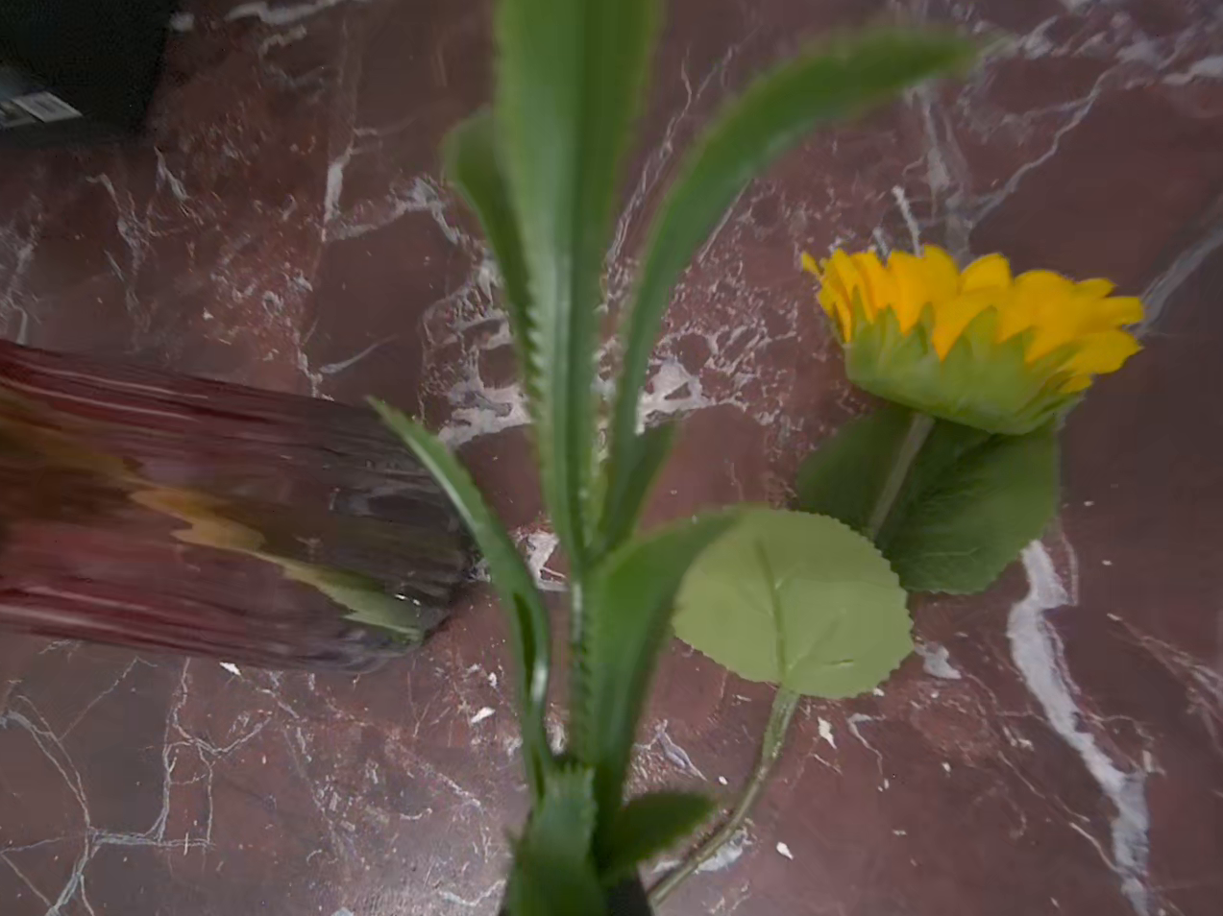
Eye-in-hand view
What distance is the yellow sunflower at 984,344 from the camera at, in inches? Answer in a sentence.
The distance between the lens and the yellow sunflower at 984,344 is 7.1 in.
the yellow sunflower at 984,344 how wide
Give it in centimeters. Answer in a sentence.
For the yellow sunflower at 984,344, the width is 4.6 cm.
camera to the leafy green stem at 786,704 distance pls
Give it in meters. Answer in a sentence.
Along the camera's viewing axis, the leafy green stem at 786,704 is 0.219 m out.
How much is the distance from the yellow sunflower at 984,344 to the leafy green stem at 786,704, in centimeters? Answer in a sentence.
Between the yellow sunflower at 984,344 and the leafy green stem at 786,704, the distance is 12.1 cm.
